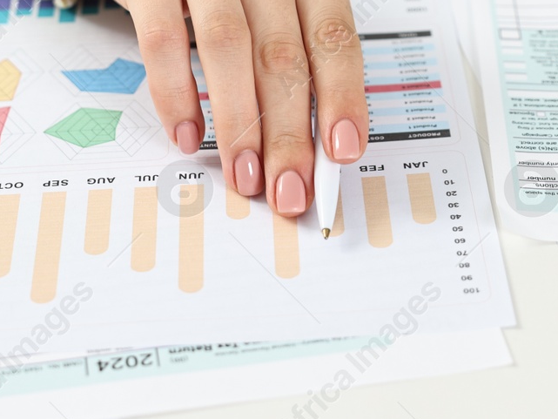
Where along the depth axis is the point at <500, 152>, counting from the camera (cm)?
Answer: 46.7
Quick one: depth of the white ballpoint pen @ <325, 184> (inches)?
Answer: 17.2
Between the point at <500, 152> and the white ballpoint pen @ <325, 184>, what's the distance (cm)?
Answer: 6.8
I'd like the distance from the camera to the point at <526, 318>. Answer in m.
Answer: 0.417
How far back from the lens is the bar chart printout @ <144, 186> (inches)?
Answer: 17.8
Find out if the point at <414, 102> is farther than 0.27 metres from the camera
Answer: yes
